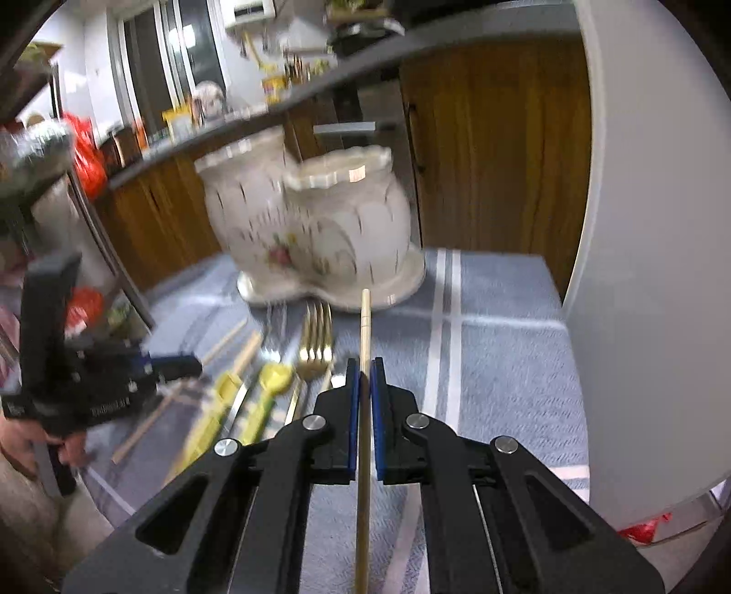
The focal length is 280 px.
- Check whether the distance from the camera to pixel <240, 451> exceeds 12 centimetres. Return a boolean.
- False
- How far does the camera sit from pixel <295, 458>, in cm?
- 6.3 centimetres
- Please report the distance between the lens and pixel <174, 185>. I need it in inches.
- 44.9 inches
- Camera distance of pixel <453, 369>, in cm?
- 17.5 centimetres
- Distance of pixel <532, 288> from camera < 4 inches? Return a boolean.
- False
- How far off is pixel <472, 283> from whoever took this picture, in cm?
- 23.6 centimetres
